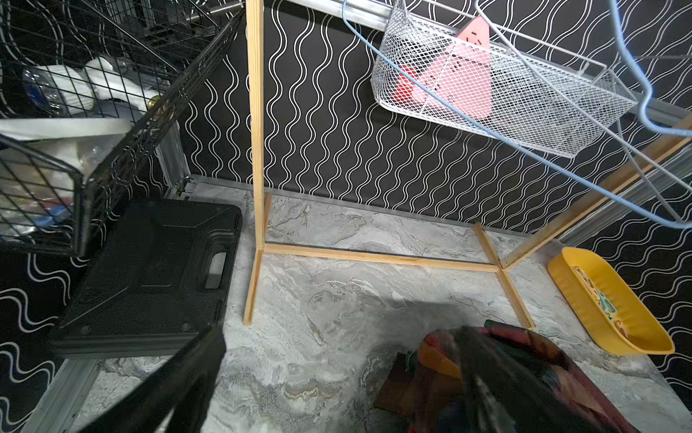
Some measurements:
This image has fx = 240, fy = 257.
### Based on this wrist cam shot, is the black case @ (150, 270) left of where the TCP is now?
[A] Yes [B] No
A

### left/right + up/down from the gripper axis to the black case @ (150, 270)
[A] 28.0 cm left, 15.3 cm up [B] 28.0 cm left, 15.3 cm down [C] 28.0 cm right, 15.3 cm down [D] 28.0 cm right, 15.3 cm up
B

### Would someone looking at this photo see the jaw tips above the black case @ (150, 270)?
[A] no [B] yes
A

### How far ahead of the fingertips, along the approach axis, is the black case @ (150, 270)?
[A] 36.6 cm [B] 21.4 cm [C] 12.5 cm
B

